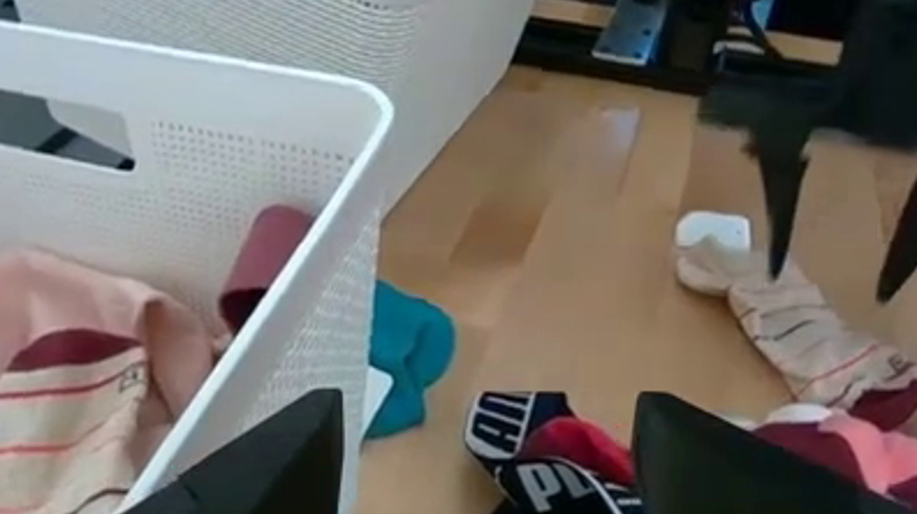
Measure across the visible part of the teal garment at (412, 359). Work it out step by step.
True span ~ 7.3 cm
Opposite edges: (409, 426), (415, 297)
Span in the image = sqrt((415 - 409)**2 + (426 - 297)**2) = 129 px
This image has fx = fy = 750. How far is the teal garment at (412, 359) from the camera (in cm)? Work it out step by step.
Distance from the camera = focal length * true span / span in the image = 750 * 7.3 / 129 = 42.4 cm
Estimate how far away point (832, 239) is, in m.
0.530
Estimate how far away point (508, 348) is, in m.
0.446
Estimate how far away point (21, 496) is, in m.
0.261
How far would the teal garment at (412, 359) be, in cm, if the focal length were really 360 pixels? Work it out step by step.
Distance from the camera = focal length * true span / span in the image = 360 * 7.3 / 129 = 20.4 cm
